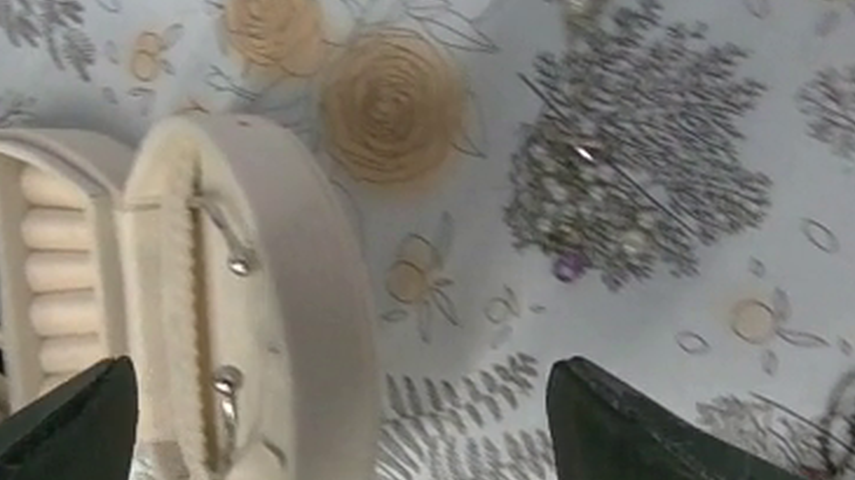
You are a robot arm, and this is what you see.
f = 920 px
### Nudging the cream round jewelry box @ <195, 256> so it sits further from the image's vertical centre line means moving it which way, right or left?
(A) right
(B) left
(B)

### Swinging the camera right or left would put the cream round jewelry box @ <195, 256> closer to the centre of view. Which is it?
(A) right
(B) left
(B)

